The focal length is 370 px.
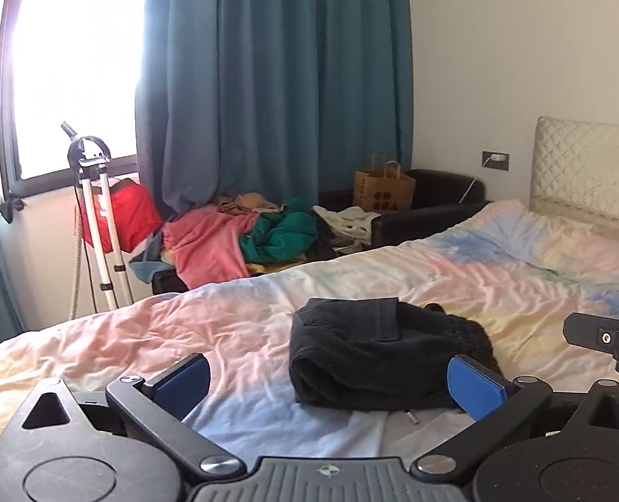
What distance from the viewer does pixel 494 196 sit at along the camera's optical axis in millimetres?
1669

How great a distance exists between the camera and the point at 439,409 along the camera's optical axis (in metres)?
0.464

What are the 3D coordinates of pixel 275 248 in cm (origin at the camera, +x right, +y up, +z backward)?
(-13.4, 1.2, -146.4)

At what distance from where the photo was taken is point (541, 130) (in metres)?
1.265

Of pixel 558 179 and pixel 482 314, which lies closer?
pixel 482 314

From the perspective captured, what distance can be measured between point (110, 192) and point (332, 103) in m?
1.244

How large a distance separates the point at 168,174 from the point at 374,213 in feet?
3.409

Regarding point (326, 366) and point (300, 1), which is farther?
point (300, 1)

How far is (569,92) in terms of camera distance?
1.143 m

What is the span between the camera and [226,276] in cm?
140.2

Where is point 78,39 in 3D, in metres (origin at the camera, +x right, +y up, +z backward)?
(-1.205, 1.104, -1.400)

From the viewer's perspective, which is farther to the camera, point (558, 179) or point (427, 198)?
point (427, 198)

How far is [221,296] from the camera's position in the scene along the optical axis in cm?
81.5

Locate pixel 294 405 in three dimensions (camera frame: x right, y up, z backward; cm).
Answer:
(-2.4, -22.2, -49.8)

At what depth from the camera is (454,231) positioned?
1.217 metres

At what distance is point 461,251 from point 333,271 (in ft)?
1.368

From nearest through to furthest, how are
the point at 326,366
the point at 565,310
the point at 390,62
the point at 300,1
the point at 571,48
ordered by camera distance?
the point at 326,366
the point at 565,310
the point at 571,48
the point at 300,1
the point at 390,62

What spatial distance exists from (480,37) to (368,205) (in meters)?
1.094

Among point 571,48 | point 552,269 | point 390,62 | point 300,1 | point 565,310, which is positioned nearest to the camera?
point 565,310

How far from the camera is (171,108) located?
1.567 meters

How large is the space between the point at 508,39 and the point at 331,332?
166.2cm

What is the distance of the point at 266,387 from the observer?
0.541 meters

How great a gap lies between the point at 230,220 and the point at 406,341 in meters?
1.260
